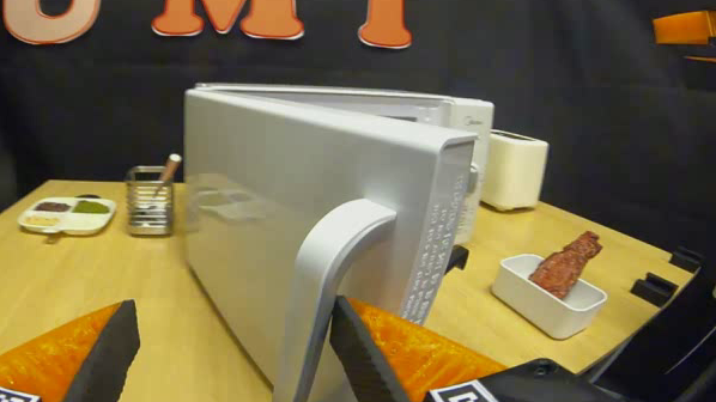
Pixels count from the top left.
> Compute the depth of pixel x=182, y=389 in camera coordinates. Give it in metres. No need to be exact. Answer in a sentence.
Measured from the camera, pixel x=182, y=389 is 0.26 metres away.
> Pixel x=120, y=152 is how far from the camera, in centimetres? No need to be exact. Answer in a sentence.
The z-distance from the camera to pixel x=120, y=152 is 81 centimetres.
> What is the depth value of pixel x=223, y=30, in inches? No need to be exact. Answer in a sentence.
Seen from the camera, pixel x=223, y=30 lies at a depth of 30 inches.
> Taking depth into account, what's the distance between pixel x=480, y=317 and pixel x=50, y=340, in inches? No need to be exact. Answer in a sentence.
Taking depth into account, pixel x=480, y=317 and pixel x=50, y=340 are 16 inches apart.
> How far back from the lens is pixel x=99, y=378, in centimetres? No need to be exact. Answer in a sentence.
Pixel x=99, y=378 has a depth from the camera of 9 centimetres.
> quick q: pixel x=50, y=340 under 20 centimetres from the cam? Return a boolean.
True
